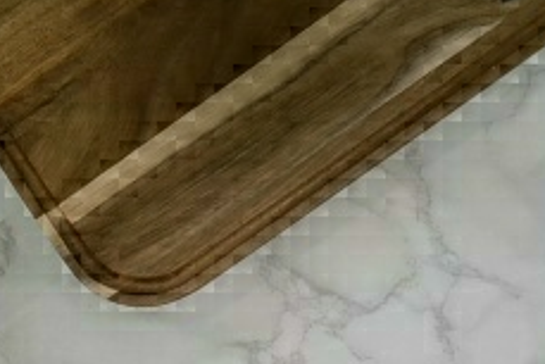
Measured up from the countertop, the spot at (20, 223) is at 0 mm.
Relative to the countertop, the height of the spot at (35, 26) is 15 mm.
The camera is 442 mm above the countertop.
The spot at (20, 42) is 16 mm above the countertop.
